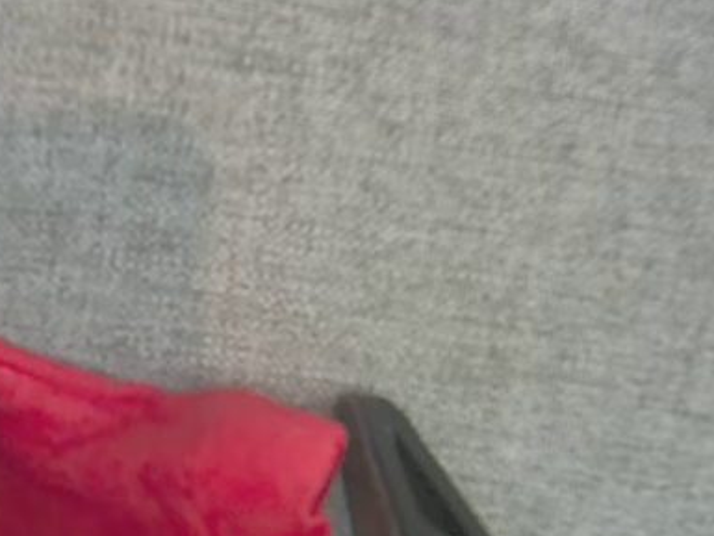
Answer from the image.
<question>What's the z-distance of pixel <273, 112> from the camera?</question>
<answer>9.9 centimeters</answer>
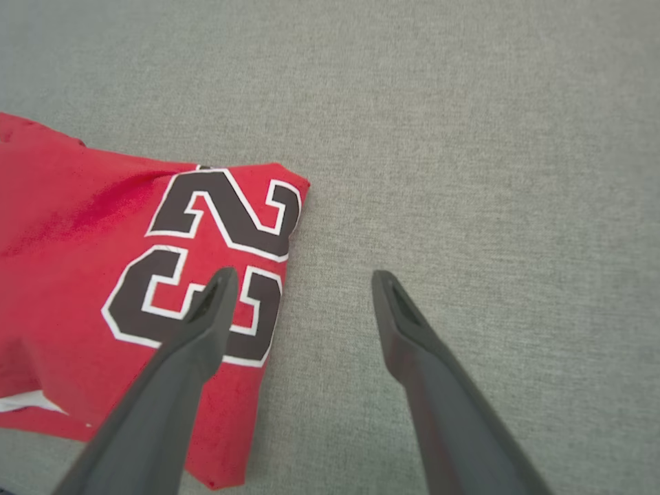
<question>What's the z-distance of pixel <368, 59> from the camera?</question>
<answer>22.7 centimeters</answer>
